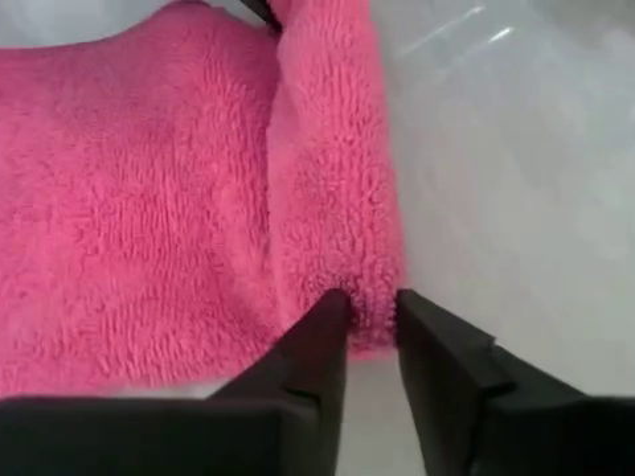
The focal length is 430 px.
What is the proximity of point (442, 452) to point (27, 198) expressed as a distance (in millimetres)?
159

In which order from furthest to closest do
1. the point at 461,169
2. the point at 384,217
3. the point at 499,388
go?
the point at 461,169, the point at 384,217, the point at 499,388

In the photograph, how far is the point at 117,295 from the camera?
0.478 ft

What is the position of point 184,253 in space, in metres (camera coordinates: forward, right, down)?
(0.148, -0.045, 0.005)

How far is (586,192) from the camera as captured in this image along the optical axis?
0.487 feet

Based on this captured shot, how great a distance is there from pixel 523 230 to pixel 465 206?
0.070 ft

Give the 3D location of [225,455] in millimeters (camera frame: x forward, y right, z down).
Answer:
(36, -8, 18)

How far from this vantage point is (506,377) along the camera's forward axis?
0.062 meters

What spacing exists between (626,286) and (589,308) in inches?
0.61

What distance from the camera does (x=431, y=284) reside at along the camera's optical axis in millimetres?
143

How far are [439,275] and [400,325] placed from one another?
0.051 meters

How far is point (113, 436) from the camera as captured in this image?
3.5 centimetres

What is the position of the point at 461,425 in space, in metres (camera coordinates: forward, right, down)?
(0.067, 0.023, 0.030)

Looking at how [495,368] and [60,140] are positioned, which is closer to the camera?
[495,368]

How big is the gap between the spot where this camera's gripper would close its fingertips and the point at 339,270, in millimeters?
15

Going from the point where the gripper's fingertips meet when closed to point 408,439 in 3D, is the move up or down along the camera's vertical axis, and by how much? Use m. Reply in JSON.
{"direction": "down", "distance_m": 0.042}

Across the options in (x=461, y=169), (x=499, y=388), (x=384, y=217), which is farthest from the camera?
(x=461, y=169)

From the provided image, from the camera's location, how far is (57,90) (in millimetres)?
168

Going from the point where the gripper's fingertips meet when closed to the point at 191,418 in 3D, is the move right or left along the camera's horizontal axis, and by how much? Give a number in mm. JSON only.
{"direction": "left", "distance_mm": 24}

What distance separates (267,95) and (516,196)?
96 millimetres

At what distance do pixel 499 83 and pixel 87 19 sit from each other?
172mm

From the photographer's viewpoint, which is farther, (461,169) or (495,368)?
(461,169)

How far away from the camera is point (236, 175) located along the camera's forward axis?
0.151 m

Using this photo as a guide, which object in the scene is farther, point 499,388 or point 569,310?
point 569,310

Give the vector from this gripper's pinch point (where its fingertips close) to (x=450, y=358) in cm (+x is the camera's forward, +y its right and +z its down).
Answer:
(-3.9, 0.8, 0.0)

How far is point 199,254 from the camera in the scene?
0.486 ft

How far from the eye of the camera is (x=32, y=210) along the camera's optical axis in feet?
0.507
